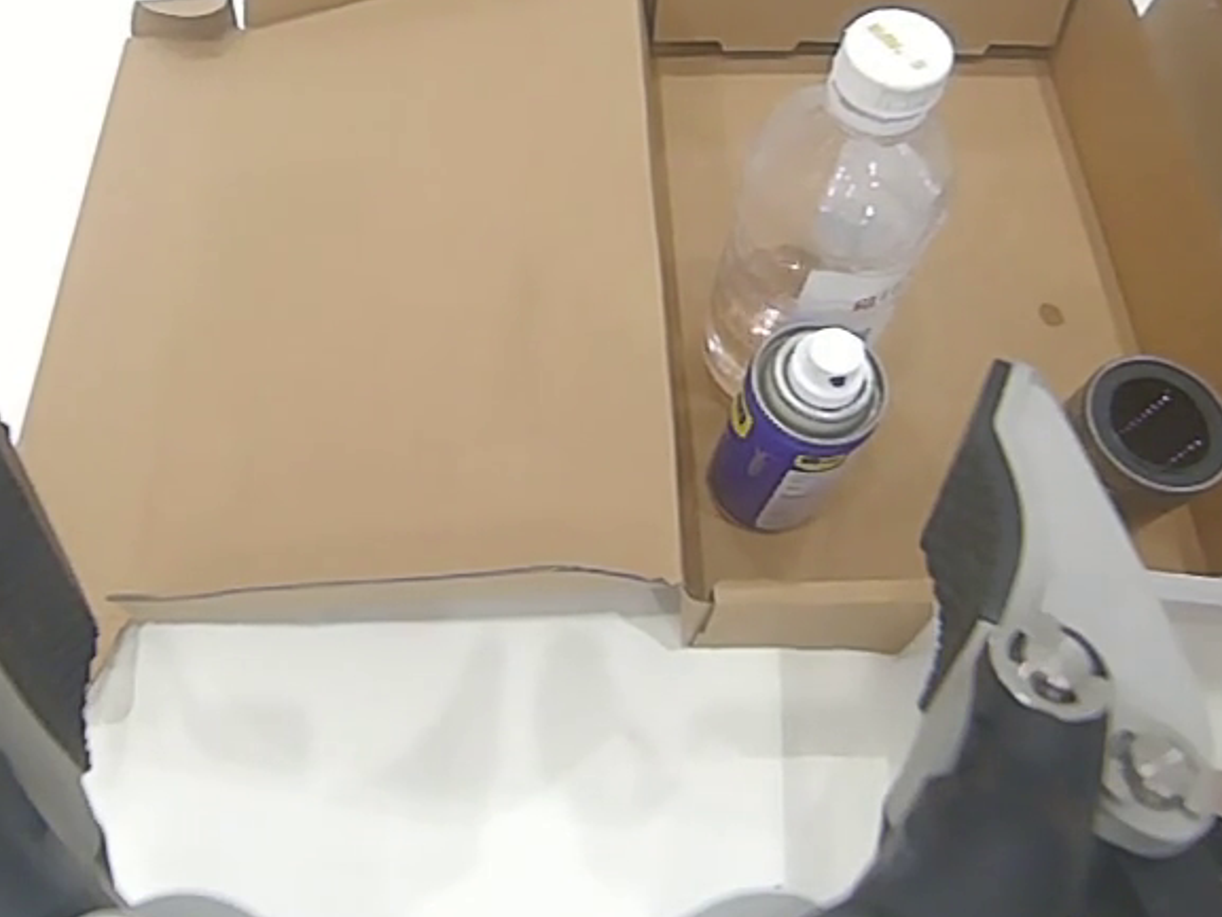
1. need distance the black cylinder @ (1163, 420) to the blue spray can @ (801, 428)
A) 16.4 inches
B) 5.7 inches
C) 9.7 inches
B) 5.7 inches
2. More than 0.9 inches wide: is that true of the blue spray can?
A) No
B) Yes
B) Yes
